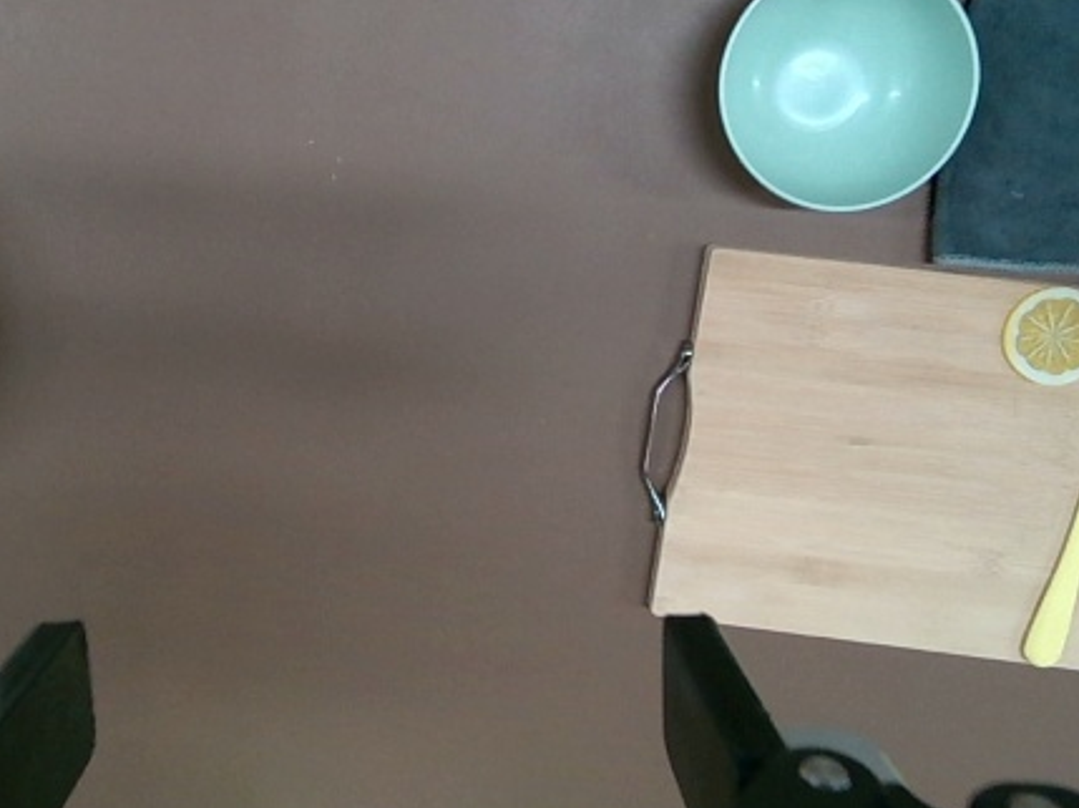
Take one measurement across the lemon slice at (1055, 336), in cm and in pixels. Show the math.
Actual size ≈ 5.8 cm
Edge pixels: (1055, 288), (1055, 386)
Size in pixels = 386 - 288 = 98 px
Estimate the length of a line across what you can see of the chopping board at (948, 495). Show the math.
Actual size ≈ 23.7 cm
Edge pixels: (929, 651), (977, 276)
Size in pixels = √((977 - 929)² + (651 - 276)²) = 378 px
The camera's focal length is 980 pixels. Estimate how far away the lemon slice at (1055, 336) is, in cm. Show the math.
Distance from the camera = focal length · actual size / size in pixels = 980 · 5.8 / 98 = 58.0 cm
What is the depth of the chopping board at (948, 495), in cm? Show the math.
Distance from the camera = focal length · actual size / size in pixels = 980 · 23.7 / 378 = 61.4 cm
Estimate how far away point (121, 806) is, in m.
0.67
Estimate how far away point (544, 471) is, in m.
0.61
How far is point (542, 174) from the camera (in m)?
0.57
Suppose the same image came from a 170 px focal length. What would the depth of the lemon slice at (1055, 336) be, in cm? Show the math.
Distance from the camera = focal length · actual size / size in pixels = 170 · 5.8 / 98 = 10.1 cm
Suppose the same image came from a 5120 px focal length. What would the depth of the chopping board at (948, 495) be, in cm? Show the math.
Distance from the camera = focal length · actual size / size in pixels = 5120 · 23.7 / 378 = 321.0 cm
